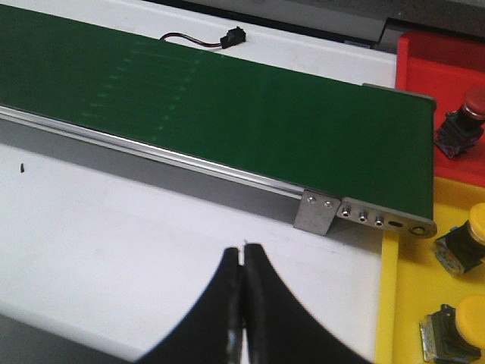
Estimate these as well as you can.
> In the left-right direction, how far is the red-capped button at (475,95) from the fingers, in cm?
Roughly 24.0 cm right for the red-capped button at (475,95).
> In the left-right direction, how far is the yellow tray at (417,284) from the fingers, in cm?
Roughly 16.1 cm right for the yellow tray at (417,284).
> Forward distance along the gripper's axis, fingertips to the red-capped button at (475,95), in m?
0.300 m more.
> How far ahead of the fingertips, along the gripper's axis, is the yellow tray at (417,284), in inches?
It's 7.7 in.
